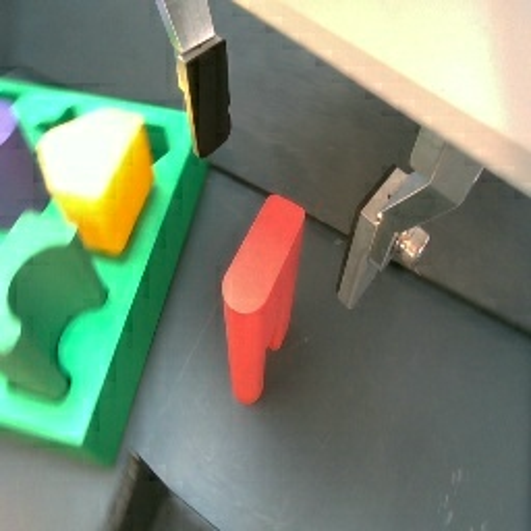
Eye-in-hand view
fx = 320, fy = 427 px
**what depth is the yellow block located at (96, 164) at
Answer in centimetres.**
Roughly 19.9 centimetres from the viewpoint.

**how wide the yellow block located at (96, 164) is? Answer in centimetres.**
Close to 6.6 centimetres.

